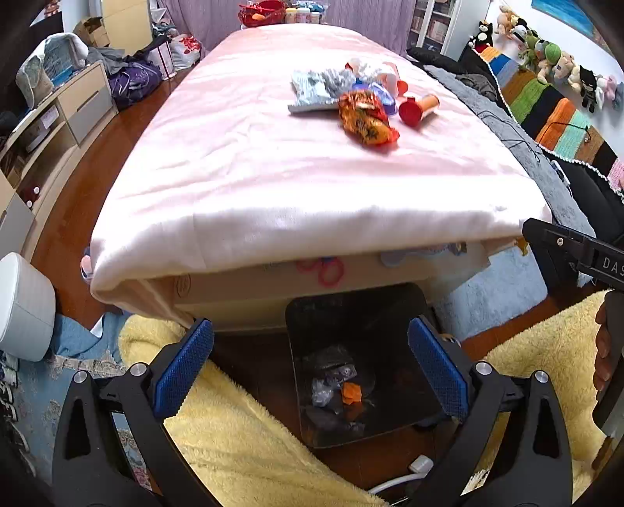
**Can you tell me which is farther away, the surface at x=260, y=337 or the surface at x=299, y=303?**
Comparing the surface at x=299, y=303 and the surface at x=260, y=337, the more distant object is the surface at x=260, y=337.

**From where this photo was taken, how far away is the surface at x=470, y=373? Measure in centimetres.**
The estimated depth of the surface at x=470, y=373 from the camera is 6.3 centimeters.

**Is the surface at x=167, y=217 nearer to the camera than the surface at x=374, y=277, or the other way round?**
Between the surface at x=374, y=277 and the surface at x=167, y=217, the one more in the foreground is the surface at x=167, y=217.

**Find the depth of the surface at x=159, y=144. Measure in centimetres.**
The camera's distance to the surface at x=159, y=144 comes out to 20.1 centimeters.

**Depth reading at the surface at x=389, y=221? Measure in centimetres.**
The surface at x=389, y=221 appears at a camera distance of 17.2 centimeters.

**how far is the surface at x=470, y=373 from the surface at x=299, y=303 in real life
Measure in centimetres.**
distance from the surface at x=299, y=303 to the surface at x=470, y=373 is roughly 24.6 centimeters

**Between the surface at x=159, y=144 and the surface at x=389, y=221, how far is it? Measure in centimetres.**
As the crow flies, the surface at x=389, y=221 to the surface at x=159, y=144 is 24.1 centimeters.

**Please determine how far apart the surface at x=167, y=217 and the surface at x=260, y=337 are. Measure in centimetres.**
A string stretched from the surface at x=167, y=217 to the surface at x=260, y=337 would measure 39.4 centimeters.

